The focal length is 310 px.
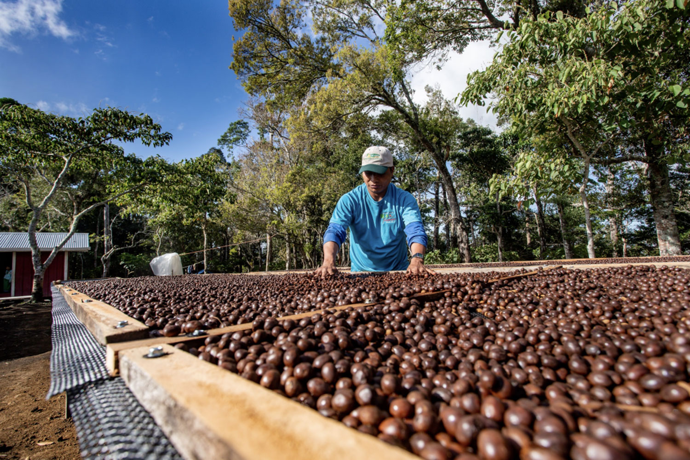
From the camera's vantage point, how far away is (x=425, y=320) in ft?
5.22

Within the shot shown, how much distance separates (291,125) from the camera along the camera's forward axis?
506 inches

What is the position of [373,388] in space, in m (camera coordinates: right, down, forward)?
(0.08, 0.46, 0.89)

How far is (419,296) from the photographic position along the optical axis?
2.09 m

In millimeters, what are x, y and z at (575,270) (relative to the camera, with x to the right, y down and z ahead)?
(2460, 430, 3285)

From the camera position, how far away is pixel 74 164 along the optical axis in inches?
418

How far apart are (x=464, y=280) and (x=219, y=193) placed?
10.4 meters

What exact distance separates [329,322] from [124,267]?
1003 inches

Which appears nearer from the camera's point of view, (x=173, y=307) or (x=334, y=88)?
(x=173, y=307)

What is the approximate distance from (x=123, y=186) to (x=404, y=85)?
1158 cm

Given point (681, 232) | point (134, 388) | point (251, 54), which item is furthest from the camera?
point (681, 232)

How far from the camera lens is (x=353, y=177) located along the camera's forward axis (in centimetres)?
1975

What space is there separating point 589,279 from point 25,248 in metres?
22.2

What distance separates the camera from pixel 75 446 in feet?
8.54

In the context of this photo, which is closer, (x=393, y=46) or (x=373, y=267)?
(x=373, y=267)

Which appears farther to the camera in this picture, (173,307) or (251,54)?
(251,54)

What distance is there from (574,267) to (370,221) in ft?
8.29

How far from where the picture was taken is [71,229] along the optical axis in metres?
10.2

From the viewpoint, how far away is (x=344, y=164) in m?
19.8

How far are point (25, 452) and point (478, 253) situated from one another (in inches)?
756

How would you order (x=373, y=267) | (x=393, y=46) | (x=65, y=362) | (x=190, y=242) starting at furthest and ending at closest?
(x=190, y=242)
(x=393, y=46)
(x=373, y=267)
(x=65, y=362)

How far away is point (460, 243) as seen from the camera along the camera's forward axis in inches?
493

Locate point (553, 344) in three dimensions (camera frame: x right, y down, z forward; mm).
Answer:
(846, 464, 1247)
